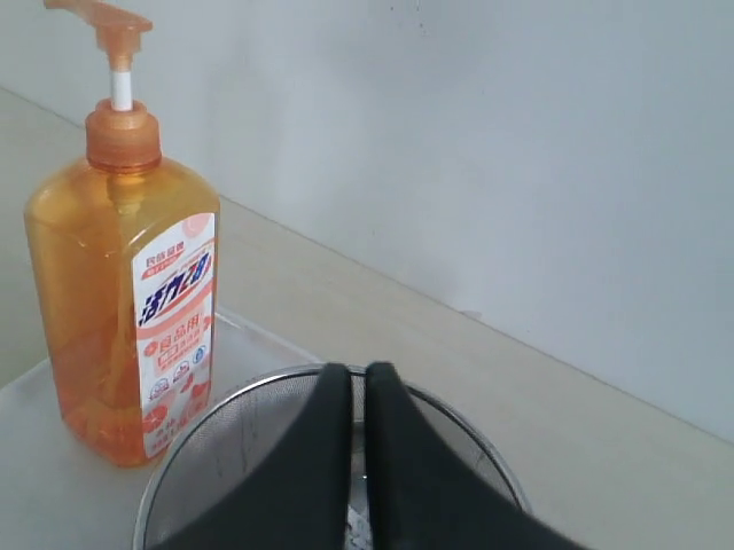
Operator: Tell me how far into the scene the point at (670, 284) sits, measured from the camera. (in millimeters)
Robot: 479 millimeters
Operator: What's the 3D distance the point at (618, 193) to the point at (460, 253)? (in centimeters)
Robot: 15.9 centimeters
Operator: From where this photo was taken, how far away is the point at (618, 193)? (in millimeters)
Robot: 467 millimeters
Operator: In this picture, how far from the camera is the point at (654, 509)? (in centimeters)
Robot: 44.6 centimeters
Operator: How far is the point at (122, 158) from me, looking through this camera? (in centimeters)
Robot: 27.8 centimeters
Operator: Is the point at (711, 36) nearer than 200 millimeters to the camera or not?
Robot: No
